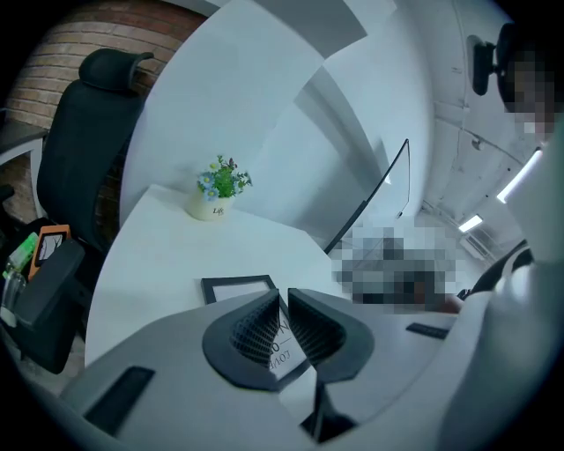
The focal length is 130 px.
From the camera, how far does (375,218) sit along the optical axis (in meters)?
1.038

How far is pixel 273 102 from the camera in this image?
361 mm

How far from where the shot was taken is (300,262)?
18.97 inches

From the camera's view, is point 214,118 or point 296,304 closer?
point 296,304

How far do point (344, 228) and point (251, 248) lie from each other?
711mm

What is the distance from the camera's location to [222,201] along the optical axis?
0.355m

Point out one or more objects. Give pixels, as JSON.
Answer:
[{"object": "black office chair", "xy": [83, 149]}]

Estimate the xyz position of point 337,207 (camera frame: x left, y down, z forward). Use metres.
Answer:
(-0.487, -0.156, 1.163)

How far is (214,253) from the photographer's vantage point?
0.275 meters

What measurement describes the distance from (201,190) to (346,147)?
0.968 m

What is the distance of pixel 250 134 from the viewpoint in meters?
0.396

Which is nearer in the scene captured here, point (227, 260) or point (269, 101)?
point (227, 260)

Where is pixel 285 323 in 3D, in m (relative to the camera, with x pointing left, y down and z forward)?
(-0.004, 0.188, 0.217)

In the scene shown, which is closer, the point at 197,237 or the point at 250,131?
the point at 197,237

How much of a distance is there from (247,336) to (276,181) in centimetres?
76.1

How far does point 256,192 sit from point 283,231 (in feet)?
0.918

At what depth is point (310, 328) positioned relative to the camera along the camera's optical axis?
74 mm

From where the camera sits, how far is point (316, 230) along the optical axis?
1213mm
